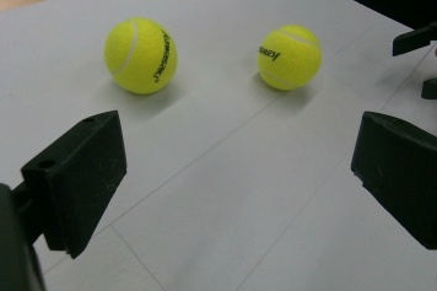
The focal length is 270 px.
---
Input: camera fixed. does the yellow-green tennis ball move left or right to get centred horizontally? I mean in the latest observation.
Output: right
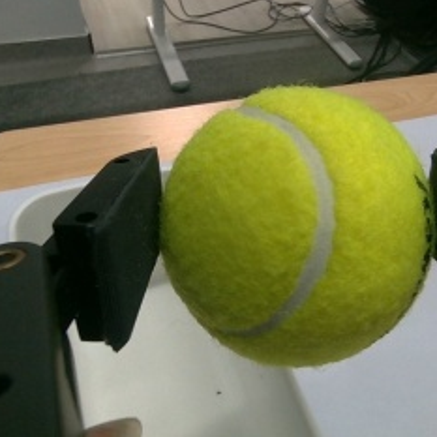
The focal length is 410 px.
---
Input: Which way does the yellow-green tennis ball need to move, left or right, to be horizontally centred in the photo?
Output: left
